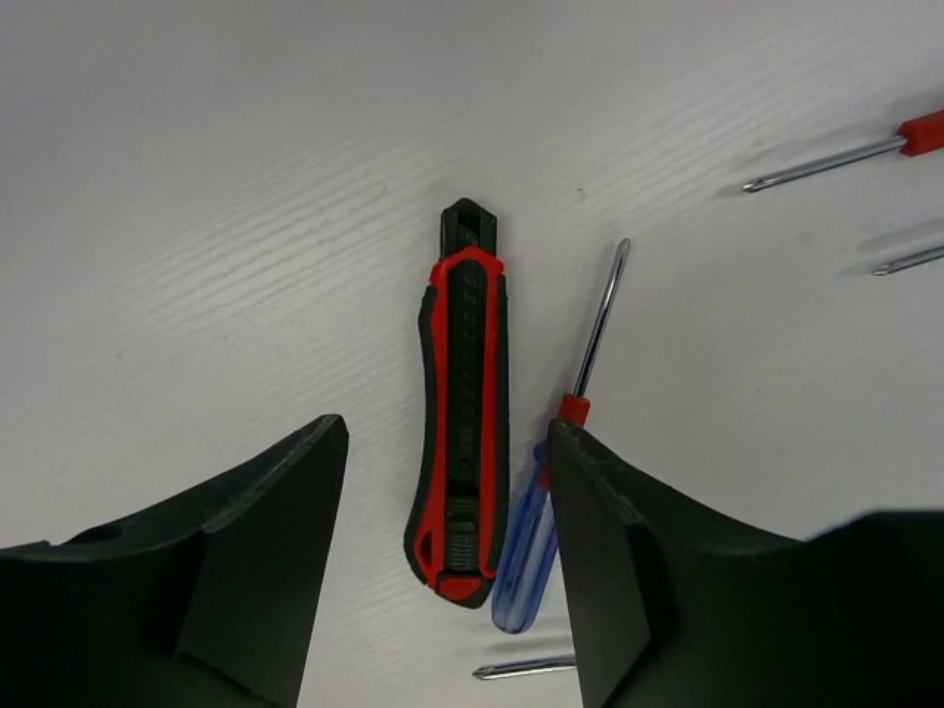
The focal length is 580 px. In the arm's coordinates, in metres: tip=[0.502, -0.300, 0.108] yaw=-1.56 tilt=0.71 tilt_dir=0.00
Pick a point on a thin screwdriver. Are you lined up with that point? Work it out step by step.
Thin screwdriver: pixel (528, 553)
Going straight down, the gripper lands at: (450, 380)
Offset right in the image: about 0.031 m
Offset up in the image: about -0.070 m
Image right, in the arm's axes = (cos(yaw), sin(yaw)) = (cos(-1.56), sin(-1.56)) = (0.011, -1.000)
Image up, in the arm's axes = (-sin(yaw), cos(yaw)) = (1.000, 0.011)
Move = offset right * image right + offset up * image up = 0.031 * (0.011, -1.000) + (-0.070) * (1.000, 0.011) = (-0.070, -0.032) m
Target = tip + move = (0.502, -0.300) + (-0.070, -0.032) = (0.432, -0.332) m
Distance to move = sqrt((-0.070)^2 + (-0.032)^2) = 0.077 m
Lined up (within 0.02 m)? 0.077 >= 0.02, so no
